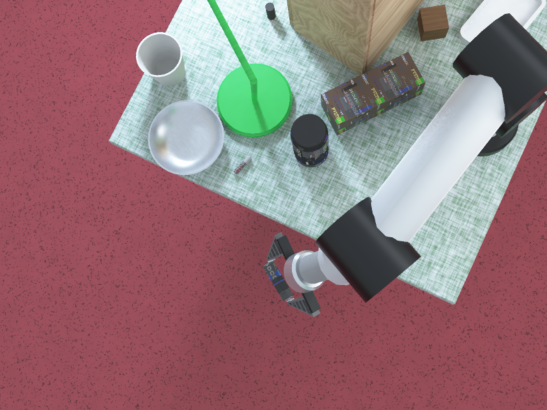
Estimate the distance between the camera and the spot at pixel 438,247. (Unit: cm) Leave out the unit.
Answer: 136
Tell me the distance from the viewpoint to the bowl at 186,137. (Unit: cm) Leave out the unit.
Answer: 143
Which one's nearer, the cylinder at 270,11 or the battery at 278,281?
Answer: battery
